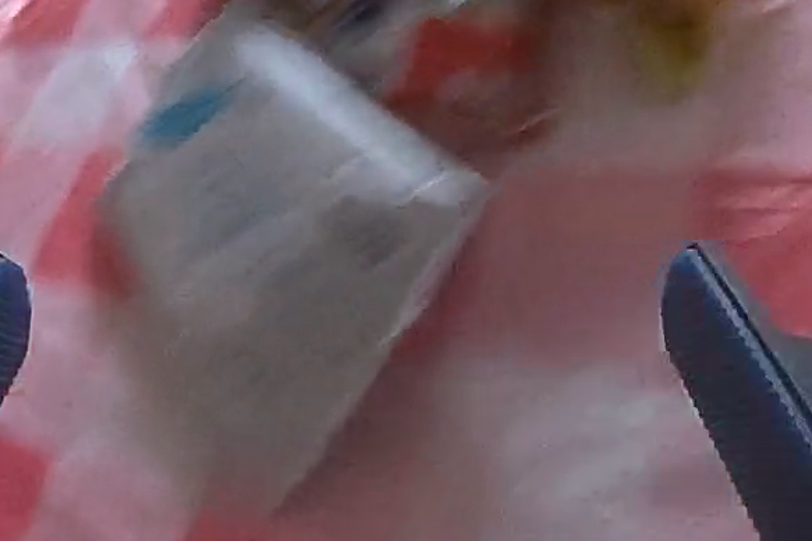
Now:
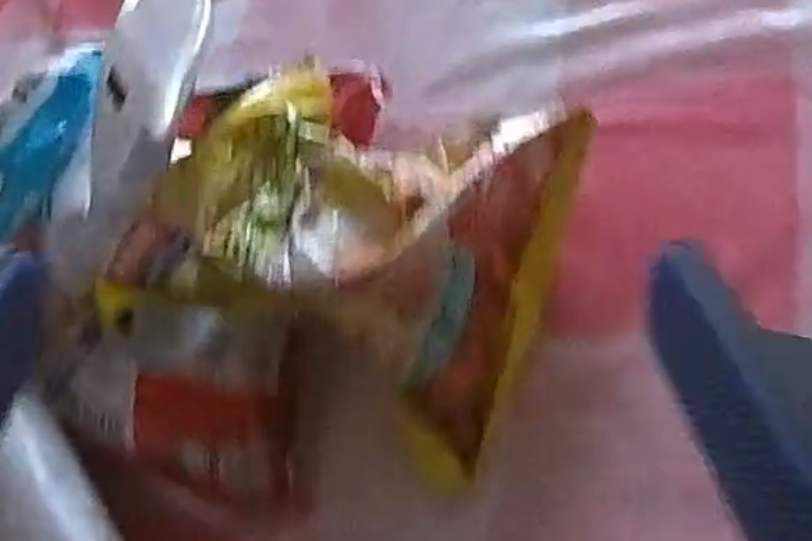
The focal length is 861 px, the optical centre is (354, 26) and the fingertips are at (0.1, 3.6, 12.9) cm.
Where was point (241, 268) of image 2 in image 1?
out of view
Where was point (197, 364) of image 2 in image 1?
[462, 16]
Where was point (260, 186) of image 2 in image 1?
out of view
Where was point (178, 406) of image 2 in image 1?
[451, 45]
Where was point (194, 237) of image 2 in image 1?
out of view
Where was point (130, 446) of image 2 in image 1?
[397, 83]
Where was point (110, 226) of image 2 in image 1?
out of view
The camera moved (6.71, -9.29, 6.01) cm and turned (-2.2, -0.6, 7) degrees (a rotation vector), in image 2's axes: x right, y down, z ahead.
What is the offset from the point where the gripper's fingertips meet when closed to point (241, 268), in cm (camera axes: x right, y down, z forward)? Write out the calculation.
Match in image 1: out of view, so can't triangulate
Estimated depth ≈ 15.7 cm
Right of the camera ≈ -2.1 cm
Down from the camera ≈ 4.6 cm
From the fingertips = (right, down, depth) − fingertips = (-2.1, 4.6, 15.7) − (0.1, 3.6, 12.9) = (-2.2, 1.0, 2.8) cm
Between the fingers? no
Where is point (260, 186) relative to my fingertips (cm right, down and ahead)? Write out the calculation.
Match in image 1: out of view, so can't triangulate
Estimated depth ≈ 17.0 cm
Right of the camera = (x − centre x) × depth ÷ focal length = (260 − 354) × 17.0 ÷ 861 = -1.9 cm
Down from the camera = (y − centre y) × depth ÷ focal length = (186 − 26) × 17.0 ÷ 861 = 3.2 cm
From the fingertips = (right, down, depth) − fingertips = (-1.9, 3.2, 17.0) − (0.1, 3.6, 12.9) = (-2.0, -0.4, 4.1) cm
Between the fingers? no
